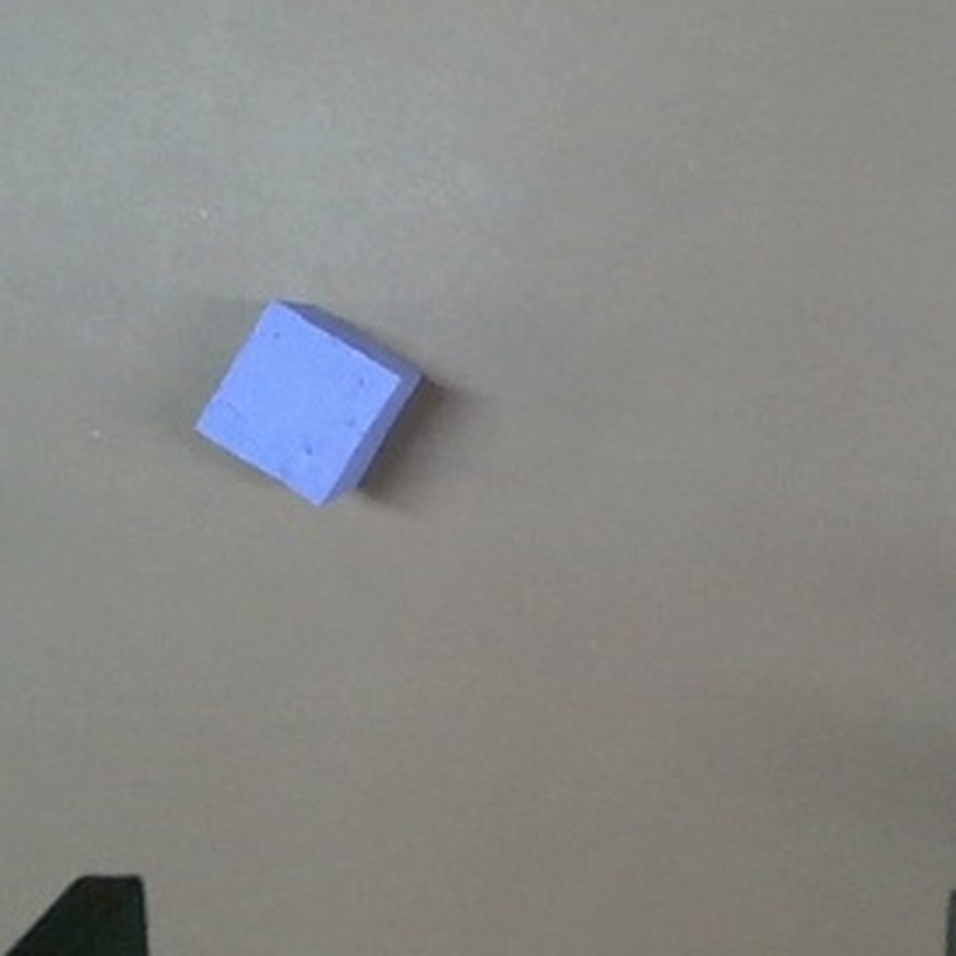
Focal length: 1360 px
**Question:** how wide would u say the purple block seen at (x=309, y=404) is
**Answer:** roughly 65mm

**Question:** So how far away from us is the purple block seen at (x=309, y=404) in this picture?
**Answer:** roughly 531mm

